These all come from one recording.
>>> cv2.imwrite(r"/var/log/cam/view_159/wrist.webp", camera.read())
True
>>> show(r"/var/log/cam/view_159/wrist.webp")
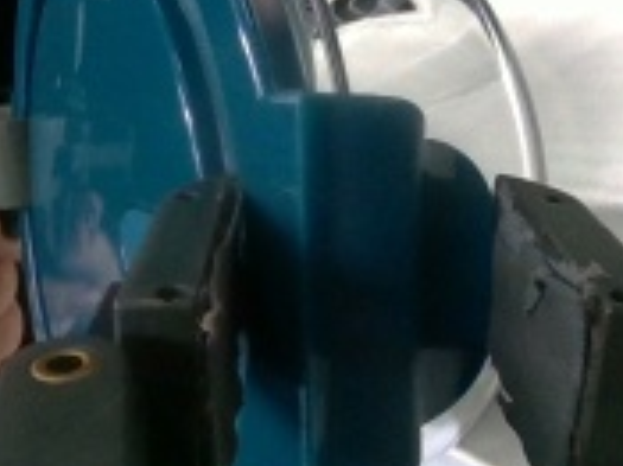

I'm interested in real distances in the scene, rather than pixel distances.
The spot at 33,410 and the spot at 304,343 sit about four centimetres from each other.
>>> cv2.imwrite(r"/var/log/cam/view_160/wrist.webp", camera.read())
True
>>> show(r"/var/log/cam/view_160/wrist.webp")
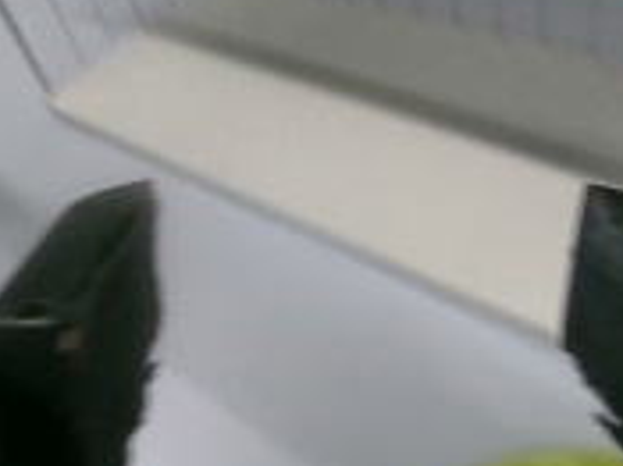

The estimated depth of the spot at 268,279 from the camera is thirty-four centimetres.
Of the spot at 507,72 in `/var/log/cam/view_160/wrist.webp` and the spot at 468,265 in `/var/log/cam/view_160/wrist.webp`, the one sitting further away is the spot at 507,72 in `/var/log/cam/view_160/wrist.webp`.
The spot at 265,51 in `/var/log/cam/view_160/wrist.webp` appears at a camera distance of forty-four centimetres.
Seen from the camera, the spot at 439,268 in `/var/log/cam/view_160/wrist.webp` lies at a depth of thirty-one centimetres.
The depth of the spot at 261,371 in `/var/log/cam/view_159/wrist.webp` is ten centimetres.
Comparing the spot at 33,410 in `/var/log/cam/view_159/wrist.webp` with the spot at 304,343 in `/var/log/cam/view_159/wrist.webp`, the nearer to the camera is the spot at 33,410 in `/var/log/cam/view_159/wrist.webp`.
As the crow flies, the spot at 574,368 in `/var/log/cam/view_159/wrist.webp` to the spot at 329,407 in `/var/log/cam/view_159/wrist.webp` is three centimetres.
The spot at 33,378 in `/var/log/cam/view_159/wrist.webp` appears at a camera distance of six centimetres.
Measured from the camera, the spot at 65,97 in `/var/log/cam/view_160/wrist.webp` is forty-five centimetres away.
